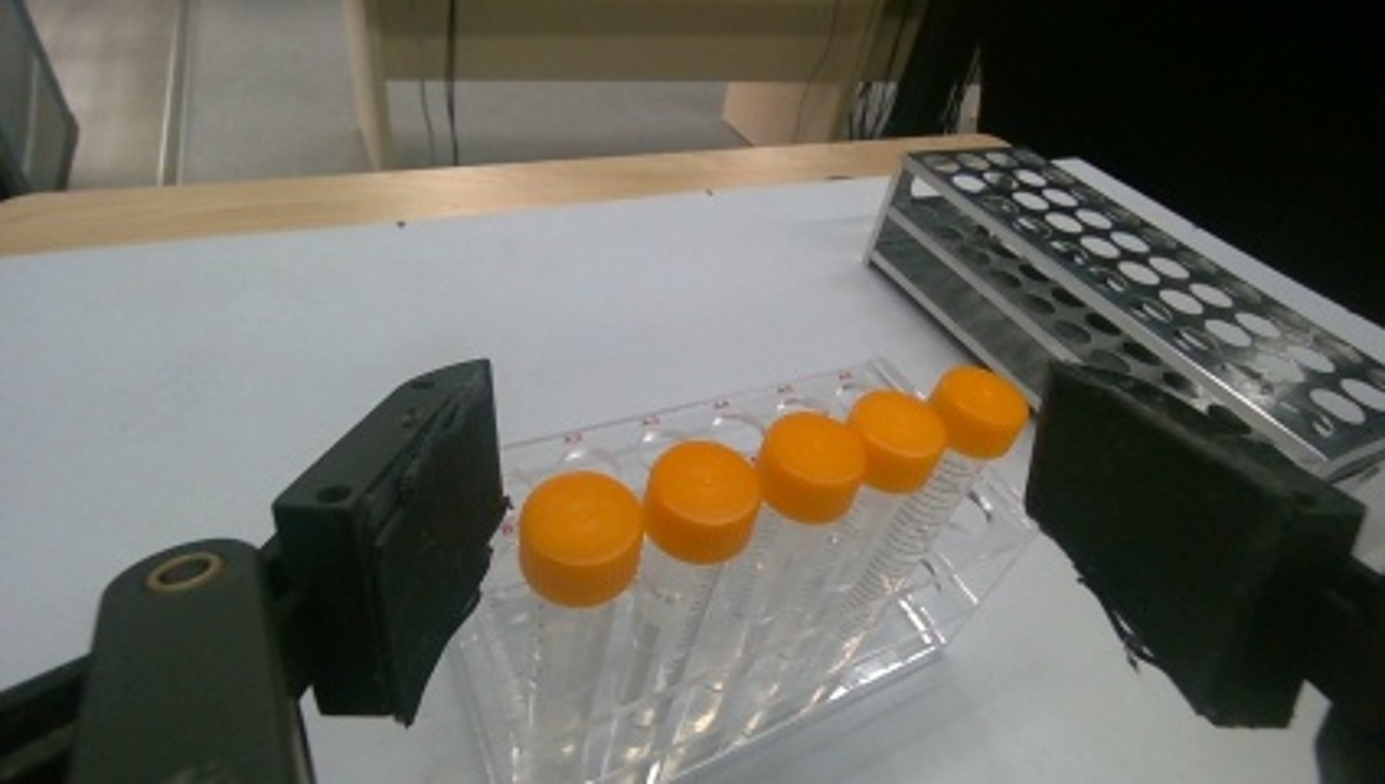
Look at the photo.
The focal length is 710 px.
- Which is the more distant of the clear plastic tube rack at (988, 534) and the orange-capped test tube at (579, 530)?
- the clear plastic tube rack
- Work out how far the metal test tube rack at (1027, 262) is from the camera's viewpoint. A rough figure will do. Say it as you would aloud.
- thirty-seven centimetres
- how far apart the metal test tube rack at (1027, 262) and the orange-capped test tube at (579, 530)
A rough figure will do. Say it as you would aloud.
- thirty-three centimetres
